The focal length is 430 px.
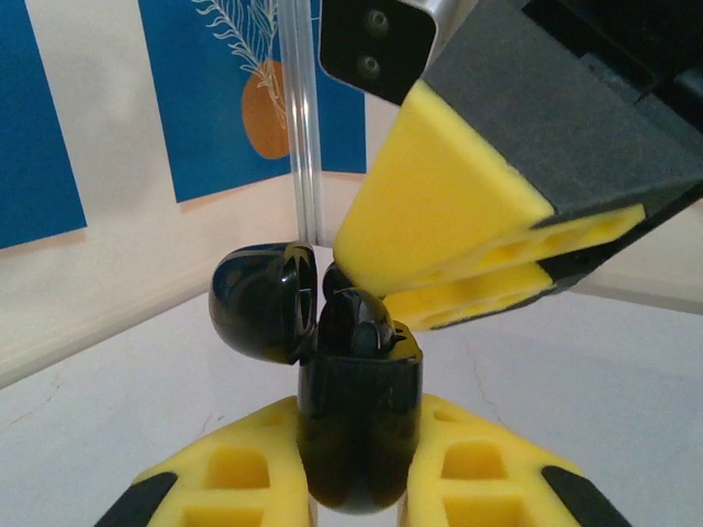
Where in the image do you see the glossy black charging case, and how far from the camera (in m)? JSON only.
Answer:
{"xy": [359, 407], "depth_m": 0.064}

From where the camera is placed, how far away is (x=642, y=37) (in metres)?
0.091

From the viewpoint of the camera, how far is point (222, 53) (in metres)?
0.628

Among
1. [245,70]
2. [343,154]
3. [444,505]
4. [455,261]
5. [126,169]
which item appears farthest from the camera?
[343,154]

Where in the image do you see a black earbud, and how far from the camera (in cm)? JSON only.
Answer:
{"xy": [354, 323], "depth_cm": 6.9}

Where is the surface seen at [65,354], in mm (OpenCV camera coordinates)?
(-338, 109, 503)

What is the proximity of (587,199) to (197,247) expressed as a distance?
24.83 inches

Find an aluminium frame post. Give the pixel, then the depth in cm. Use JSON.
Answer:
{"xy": [299, 132], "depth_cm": 77.6}

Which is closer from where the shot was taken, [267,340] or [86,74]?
[267,340]

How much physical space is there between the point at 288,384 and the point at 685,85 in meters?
0.386

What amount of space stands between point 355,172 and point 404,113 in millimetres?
702

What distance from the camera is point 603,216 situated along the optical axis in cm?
8.1

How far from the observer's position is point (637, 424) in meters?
0.348

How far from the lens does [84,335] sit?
1.700 ft

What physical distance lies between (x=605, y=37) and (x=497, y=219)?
5.7 cm

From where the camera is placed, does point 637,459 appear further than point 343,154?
No

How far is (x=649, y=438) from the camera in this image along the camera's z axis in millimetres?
333

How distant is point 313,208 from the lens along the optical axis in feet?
2.698

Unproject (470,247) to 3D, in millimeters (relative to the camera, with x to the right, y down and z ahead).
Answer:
(21, -2, 75)

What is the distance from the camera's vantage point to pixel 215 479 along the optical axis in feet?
0.218
